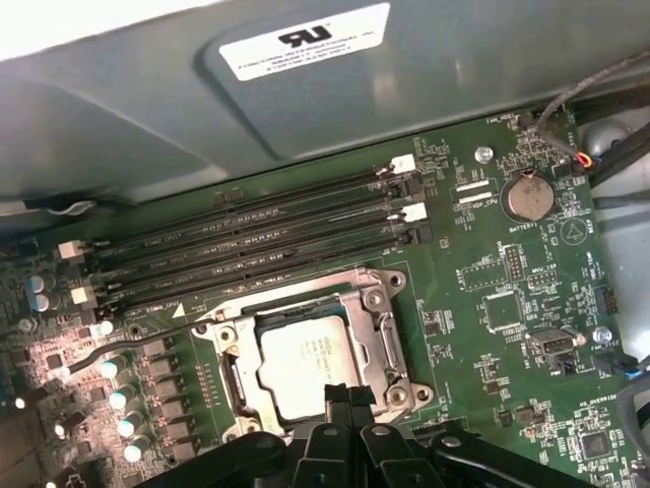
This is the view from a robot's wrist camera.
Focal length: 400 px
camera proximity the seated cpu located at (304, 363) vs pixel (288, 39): Pixel (288, 39)
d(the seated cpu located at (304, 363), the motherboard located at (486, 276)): 9.5 cm
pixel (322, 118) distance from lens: 13.0 cm
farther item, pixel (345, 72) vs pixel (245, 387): Pixel (245, 387)
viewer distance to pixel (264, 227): 18.8 cm
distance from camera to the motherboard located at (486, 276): 18.9 cm
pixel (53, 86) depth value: 7.0 cm
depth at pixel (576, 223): 18.7 cm
